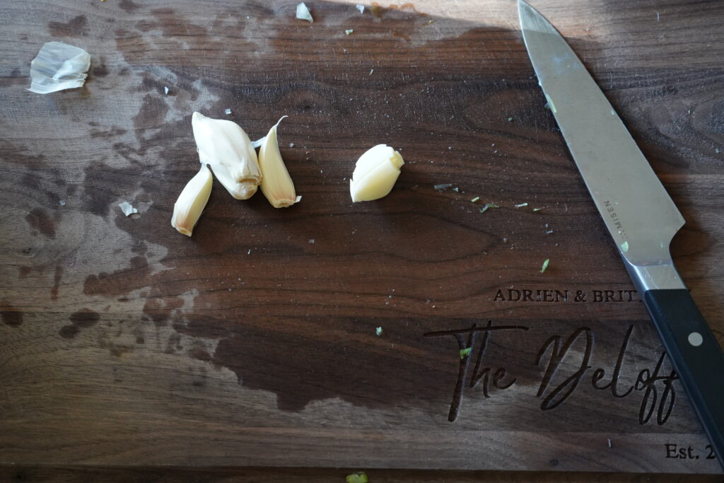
**Question:** Distance of the point at [236, 34] relative to the knife bolster seen at [655, 276]?
**Answer:** 298mm

**Question:** How far is the point at [290, 92] from where the picture was taken?
**Answer:** 461mm

**Question:** Along the viewing direction, how far away is the knife bolster?
**Answer:** 423mm

